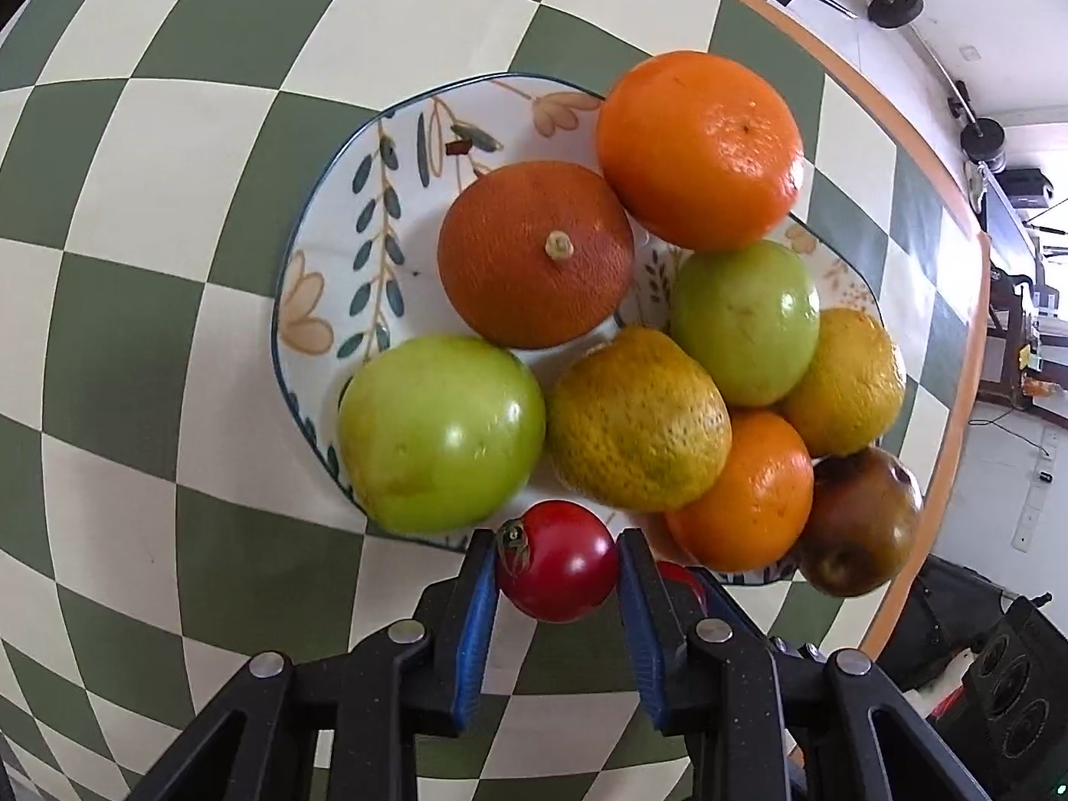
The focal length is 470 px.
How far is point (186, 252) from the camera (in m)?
0.122
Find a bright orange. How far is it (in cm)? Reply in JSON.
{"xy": [697, 142], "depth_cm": 9.9}
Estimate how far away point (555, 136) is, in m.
0.140
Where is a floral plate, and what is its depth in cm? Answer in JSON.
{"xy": [361, 283], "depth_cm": 13.5}
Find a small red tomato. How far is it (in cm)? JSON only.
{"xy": [557, 567], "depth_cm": 11.6}
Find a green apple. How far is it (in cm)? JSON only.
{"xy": [442, 421], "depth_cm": 10.8}
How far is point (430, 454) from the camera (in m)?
0.108
